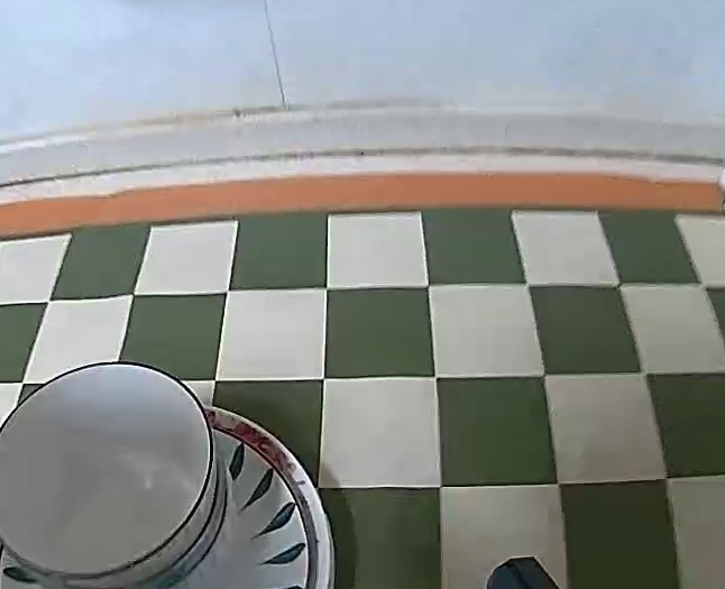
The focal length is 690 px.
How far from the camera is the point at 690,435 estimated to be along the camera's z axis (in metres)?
0.42

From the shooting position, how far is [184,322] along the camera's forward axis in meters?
0.49

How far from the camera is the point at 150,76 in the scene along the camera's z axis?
22.13 inches

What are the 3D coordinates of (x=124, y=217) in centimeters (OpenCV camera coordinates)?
(-20.4, -7.0, 57.6)

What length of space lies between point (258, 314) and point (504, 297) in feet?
0.59

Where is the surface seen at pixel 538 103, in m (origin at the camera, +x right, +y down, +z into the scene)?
(0.159, -0.168, 0.586)

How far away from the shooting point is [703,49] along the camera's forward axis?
52.9cm

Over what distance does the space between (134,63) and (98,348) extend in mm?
250

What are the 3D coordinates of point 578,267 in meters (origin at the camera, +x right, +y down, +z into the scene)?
(0.166, -0.023, 0.516)

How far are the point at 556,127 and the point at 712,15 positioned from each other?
0.593ft

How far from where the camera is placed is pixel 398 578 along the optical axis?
0.37 meters

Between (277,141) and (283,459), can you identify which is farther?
(277,141)

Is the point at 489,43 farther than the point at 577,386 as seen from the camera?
Yes

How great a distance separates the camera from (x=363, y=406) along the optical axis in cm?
44.3

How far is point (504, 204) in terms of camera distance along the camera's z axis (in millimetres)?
562

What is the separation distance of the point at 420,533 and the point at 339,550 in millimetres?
48

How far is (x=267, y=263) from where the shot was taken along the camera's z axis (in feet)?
1.74

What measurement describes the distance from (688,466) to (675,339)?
101mm

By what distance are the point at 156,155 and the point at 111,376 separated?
1.122 ft

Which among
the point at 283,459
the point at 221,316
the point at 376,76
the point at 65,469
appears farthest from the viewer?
the point at 376,76

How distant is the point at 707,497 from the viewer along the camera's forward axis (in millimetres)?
390

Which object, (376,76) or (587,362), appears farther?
(376,76)

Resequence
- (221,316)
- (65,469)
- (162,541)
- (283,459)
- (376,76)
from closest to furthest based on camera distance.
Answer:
(162,541)
(65,469)
(283,459)
(221,316)
(376,76)
